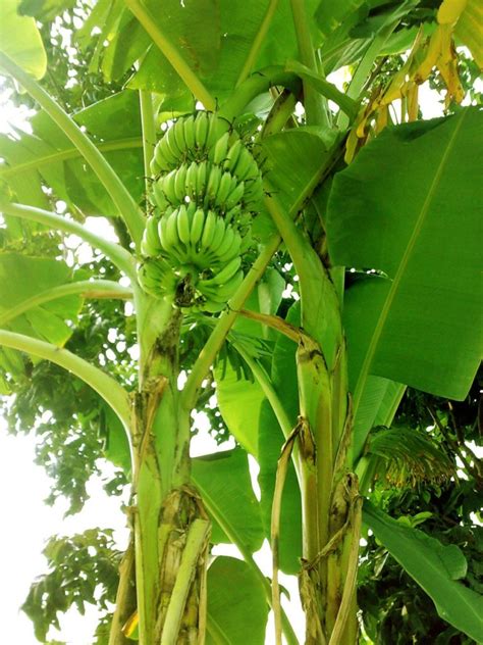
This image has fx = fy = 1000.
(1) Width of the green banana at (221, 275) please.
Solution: 0.03 m
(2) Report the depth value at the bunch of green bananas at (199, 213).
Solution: 2.50 m
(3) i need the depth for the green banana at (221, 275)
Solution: 2.60 m
